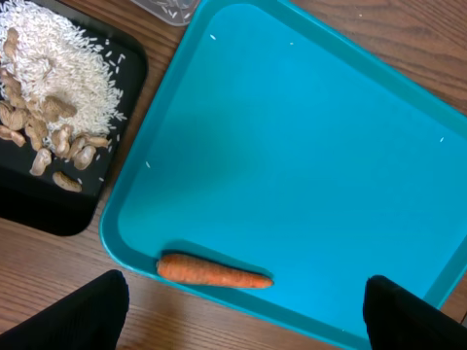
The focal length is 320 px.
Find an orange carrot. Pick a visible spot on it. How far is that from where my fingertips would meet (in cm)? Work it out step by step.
Where the fingertips would meet: at (243, 287), depth ~ 9.5 cm
Orange carrot: at (184, 268), depth ~ 32.3 cm
Ahead = object depth - fingertip depth = 32.3 - 9.5 = 22.8 cm
Right of the fingertips ~ -6.3 cm
Down from the fingertips ~ 6.2 cm
Total distance = sqrt(ahead**2 + right**2 + down**2) = sqrt(22.8**2 + (-6.3)**2 + 6.2**2) = 24.5 cm
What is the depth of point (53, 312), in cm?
6.6
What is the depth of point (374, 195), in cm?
35.9
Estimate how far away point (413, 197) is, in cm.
36.7
